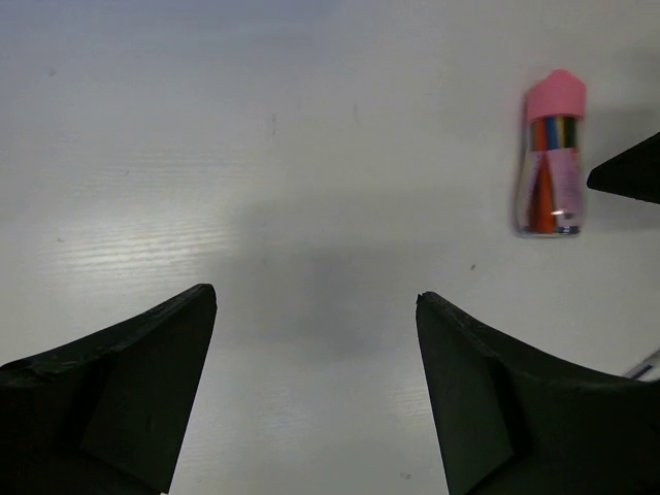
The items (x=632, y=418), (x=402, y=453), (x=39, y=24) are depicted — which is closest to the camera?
(x=632, y=418)

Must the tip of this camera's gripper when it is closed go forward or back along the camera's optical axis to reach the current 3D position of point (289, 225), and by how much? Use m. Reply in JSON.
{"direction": "forward", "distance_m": 0.158}

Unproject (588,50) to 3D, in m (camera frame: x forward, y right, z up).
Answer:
(0.355, 0.229, 0.179)

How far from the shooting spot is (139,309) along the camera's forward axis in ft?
0.948

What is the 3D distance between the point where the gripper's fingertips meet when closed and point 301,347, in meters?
0.173

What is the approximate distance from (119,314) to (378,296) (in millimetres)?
193

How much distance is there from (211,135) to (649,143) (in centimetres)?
27.8

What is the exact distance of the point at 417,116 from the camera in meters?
0.326

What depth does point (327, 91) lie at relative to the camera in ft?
1.020

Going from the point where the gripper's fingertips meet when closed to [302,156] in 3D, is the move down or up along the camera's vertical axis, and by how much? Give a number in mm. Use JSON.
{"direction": "up", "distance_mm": 89}

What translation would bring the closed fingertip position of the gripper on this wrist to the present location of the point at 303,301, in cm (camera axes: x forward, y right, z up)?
(16.2, -1.4, -2.2)

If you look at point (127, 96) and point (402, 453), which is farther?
point (402, 453)

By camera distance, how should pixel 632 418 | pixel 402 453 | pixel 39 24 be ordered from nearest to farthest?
pixel 632 418
pixel 39 24
pixel 402 453

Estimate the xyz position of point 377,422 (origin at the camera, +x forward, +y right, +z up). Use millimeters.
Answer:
(326, 39, -138)

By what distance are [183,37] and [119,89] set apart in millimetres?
59

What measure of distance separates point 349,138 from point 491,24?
0.160 meters

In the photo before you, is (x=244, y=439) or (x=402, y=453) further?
(x=402, y=453)

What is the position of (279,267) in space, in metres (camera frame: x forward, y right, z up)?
(0.308, -0.038, -0.012)

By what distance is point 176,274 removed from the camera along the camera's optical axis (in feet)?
0.962

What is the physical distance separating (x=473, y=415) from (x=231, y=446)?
0.869ft

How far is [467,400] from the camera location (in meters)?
0.092

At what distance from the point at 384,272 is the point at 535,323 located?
0.147m

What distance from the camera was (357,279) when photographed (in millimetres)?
319

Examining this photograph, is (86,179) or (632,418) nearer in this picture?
(632,418)

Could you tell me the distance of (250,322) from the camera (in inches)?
11.98

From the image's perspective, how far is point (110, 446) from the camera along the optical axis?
0.081m

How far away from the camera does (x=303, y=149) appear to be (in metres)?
0.309
